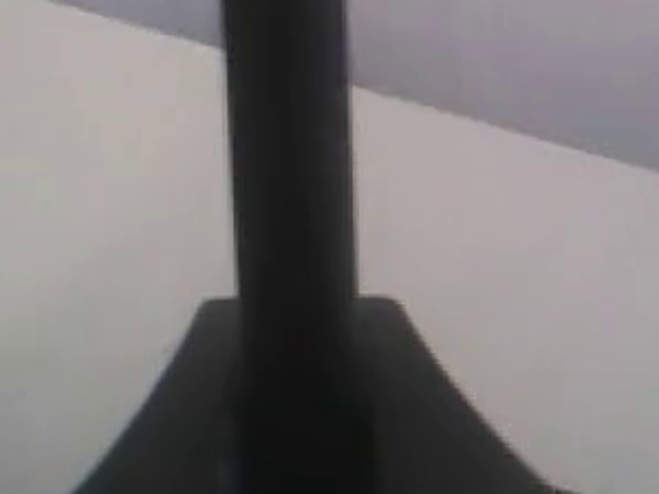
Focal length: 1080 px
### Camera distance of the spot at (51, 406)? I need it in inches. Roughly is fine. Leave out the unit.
22

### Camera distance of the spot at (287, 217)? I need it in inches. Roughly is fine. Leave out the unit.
4

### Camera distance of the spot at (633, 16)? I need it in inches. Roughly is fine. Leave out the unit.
28

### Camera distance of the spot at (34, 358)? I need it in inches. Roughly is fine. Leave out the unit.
23

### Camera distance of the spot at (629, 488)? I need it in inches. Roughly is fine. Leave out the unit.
20

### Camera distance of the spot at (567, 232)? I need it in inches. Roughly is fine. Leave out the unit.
25

